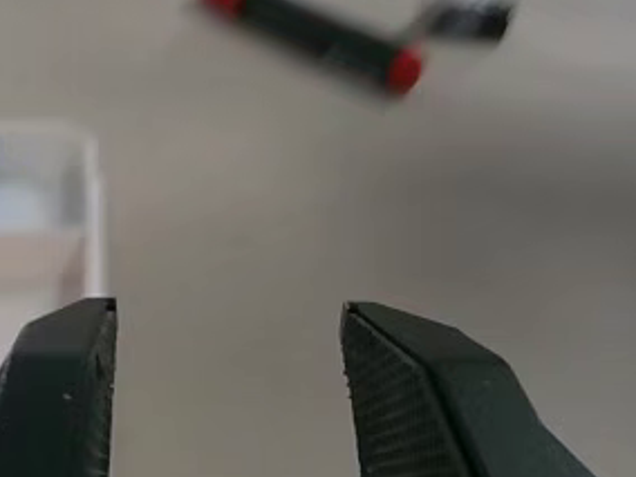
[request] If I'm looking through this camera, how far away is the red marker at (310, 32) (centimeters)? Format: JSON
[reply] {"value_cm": 38.2}
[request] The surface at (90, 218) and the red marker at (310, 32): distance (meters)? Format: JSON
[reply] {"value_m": 0.172}
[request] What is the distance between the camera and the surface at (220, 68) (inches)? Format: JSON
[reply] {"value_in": 14.3}
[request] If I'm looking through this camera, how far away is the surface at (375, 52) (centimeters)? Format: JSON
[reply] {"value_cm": 36.4}
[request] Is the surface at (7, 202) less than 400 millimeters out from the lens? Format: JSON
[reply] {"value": true}
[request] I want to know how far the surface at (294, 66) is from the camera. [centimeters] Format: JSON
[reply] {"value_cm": 37.4}
